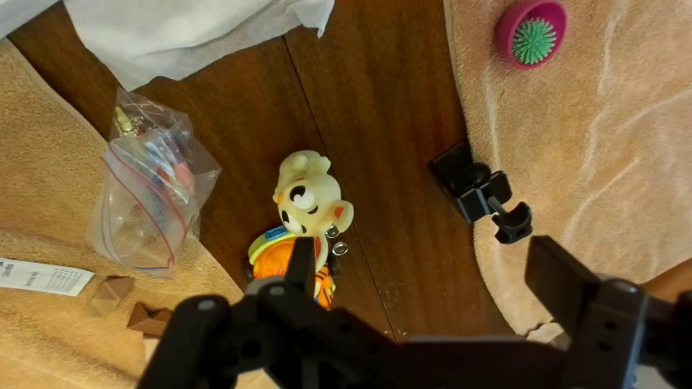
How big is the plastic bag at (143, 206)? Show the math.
Real span ≈ 13.0 cm
Edges: (124, 265), (176, 111)
Span in the image = √((176 − 124)² + (265 − 111)²) = 163 px
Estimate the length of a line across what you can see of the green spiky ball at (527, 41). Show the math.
Real span ≈ 3.8 cm
Edges: (512, 41), (554, 41)
Span in the image = 554 − 512 = 42 px
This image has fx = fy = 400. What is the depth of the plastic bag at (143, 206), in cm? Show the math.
Depth = focal length × real span / span in the image = 400 × 13.0 / 163 = 31.9 cm
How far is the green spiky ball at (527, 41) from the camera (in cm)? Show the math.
Depth = focal length × real span / span in the image = 400 × 3.8 / 42 = 36.2 cm
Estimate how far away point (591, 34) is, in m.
0.402
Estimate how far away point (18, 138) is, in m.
0.297
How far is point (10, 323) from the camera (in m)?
0.393
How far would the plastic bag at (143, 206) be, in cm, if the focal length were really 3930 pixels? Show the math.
Depth = focal length × real span / span in the image = 3930 × 13.0 / 163 = 313.4 cm
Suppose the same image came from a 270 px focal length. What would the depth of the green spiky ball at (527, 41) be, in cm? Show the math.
Depth = focal length × real span / span in the image = 270 × 3.8 / 42 = 24.4 cm
